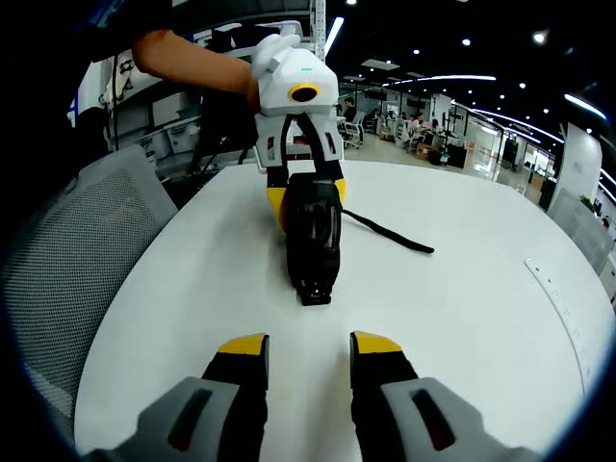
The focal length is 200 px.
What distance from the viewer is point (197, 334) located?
14.2 cm

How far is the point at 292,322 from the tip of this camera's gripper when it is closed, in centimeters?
4.2

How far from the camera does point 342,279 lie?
0.202 m

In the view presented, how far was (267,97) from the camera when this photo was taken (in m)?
0.150

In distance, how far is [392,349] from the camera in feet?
0.273

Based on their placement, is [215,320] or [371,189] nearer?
[215,320]

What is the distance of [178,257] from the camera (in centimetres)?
21.6

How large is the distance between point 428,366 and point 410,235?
0.189m

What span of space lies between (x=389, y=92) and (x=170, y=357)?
6532 mm

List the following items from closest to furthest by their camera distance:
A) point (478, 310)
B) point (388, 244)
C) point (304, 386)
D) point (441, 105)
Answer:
point (304, 386)
point (478, 310)
point (388, 244)
point (441, 105)

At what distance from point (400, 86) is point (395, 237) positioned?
644.0cm

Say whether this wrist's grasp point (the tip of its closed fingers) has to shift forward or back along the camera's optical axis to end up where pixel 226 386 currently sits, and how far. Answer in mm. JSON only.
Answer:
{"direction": "back", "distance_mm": 71}

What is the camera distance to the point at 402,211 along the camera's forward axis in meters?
0.327

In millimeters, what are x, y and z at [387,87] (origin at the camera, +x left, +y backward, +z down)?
(-2176, -4371, -4383)

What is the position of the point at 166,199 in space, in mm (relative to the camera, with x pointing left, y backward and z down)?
(272, -309, -74)

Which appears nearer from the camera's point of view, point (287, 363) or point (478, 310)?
point (287, 363)

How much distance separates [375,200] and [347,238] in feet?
0.445

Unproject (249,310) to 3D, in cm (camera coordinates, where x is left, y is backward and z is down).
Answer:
(5.5, -16.8, 6.3)

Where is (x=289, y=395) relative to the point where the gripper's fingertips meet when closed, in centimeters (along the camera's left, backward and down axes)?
(2.0, 1.5, 4.7)

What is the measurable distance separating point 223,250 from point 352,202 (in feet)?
0.731

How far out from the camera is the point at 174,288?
0.178m

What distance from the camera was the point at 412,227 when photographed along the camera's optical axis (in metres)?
0.286

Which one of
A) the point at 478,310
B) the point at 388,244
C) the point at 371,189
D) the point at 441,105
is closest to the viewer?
the point at 478,310

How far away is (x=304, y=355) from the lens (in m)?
0.137

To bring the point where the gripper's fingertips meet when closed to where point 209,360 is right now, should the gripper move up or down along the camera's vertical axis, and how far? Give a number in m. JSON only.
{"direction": "down", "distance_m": 0.033}

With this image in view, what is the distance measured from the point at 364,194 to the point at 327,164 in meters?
0.177

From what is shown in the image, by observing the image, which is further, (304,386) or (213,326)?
(213,326)
